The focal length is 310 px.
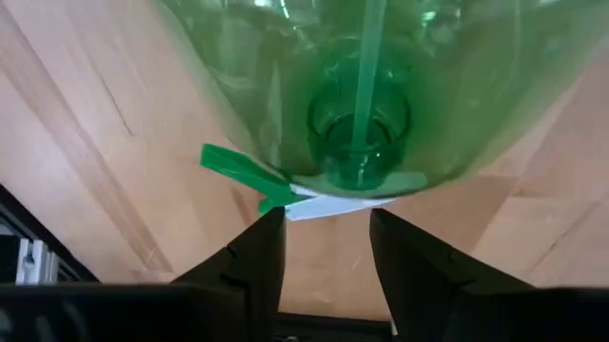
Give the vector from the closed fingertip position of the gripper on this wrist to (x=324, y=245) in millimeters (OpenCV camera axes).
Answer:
(8, 39, 127)

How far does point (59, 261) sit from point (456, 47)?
0.337m

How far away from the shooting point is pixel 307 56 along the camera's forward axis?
0.430 feet

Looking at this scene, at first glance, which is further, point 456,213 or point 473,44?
point 456,213

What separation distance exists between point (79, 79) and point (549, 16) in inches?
8.23

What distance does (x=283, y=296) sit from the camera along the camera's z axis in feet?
1.009

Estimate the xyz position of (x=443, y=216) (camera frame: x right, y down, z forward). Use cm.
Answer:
(9.4, 3.0, 19.9)

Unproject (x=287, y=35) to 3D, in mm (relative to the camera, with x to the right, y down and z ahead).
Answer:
(-5, -56, 125)

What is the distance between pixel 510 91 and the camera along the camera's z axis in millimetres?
135

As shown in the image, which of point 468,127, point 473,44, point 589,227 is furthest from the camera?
point 589,227

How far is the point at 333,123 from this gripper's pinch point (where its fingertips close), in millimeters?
58

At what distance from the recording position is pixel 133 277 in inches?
12.30

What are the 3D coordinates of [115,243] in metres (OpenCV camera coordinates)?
(-0.162, 0.064, 0.266)

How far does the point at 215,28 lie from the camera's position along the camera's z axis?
12.7 centimetres

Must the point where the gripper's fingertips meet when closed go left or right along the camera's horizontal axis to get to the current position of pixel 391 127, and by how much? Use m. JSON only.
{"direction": "right", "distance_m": 0.034}

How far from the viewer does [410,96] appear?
140mm

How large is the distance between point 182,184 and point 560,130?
214 mm

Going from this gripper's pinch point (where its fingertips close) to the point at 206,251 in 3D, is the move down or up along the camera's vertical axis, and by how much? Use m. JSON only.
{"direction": "down", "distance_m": 0.050}

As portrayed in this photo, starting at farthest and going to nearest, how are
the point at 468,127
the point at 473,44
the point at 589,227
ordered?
the point at 589,227 > the point at 468,127 > the point at 473,44

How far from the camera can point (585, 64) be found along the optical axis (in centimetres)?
12.6

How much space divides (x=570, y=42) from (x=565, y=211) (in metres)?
0.115

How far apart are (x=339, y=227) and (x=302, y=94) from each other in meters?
0.111

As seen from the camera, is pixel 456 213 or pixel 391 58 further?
pixel 456 213

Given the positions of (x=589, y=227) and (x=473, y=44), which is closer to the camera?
(x=473, y=44)

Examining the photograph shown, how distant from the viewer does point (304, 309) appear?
1.056ft

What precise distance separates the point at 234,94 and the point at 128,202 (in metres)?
0.134

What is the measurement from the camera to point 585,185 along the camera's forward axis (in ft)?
0.559
